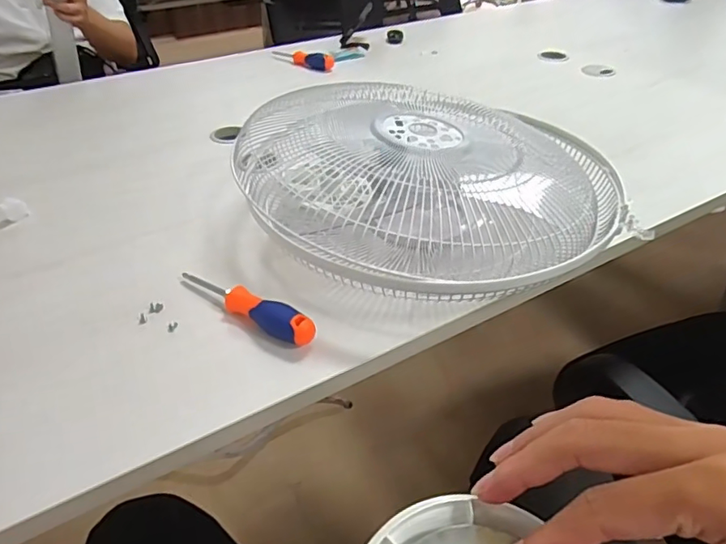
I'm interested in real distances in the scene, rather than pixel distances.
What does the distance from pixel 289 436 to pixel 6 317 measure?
90.4cm

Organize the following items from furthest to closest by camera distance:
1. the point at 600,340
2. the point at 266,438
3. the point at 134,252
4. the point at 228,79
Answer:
the point at 600,340
the point at 266,438
the point at 228,79
the point at 134,252

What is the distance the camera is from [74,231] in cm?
69.6

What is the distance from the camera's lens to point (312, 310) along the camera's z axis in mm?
572

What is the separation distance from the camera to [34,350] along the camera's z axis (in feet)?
1.70

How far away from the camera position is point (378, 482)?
1219mm

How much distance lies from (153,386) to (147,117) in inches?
30.23

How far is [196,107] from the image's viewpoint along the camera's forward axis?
44.03 inches

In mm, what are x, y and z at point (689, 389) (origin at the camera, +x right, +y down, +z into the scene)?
(776, 281, 1321)

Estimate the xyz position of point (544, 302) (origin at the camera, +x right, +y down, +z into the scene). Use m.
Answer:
(0.642, 0.109, 1.948)

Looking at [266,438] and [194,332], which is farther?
[266,438]

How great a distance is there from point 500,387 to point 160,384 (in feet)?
3.88

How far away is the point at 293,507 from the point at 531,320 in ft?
3.50

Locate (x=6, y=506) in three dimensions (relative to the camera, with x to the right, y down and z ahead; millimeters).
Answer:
(-270, 178, 392)

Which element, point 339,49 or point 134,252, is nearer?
point 134,252

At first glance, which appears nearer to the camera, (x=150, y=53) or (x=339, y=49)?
(x=339, y=49)

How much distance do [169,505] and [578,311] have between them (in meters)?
1.60

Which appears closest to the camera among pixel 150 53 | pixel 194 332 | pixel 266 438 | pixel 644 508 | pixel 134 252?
pixel 644 508

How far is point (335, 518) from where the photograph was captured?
115.2cm

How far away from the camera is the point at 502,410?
1.37m

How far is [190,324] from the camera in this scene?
55.5cm

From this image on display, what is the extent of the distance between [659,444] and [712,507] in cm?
2.8

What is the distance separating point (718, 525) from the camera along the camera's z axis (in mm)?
173
